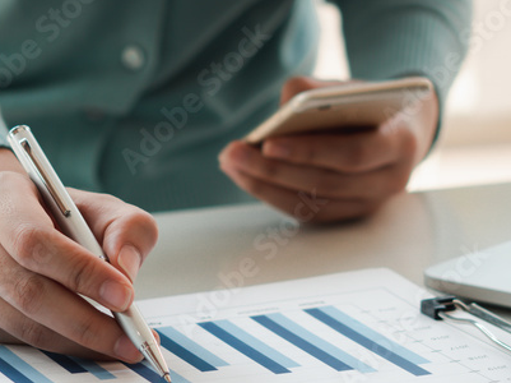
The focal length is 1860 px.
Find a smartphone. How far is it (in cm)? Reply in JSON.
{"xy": [343, 107], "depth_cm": 89.6}
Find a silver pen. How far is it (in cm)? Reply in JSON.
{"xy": [80, 235], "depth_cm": 76.3}
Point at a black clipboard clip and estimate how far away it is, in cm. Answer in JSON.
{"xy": [487, 318], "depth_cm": 77.6}
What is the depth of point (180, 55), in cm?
108.8
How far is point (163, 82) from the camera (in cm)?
109.9
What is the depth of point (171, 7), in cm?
108.3
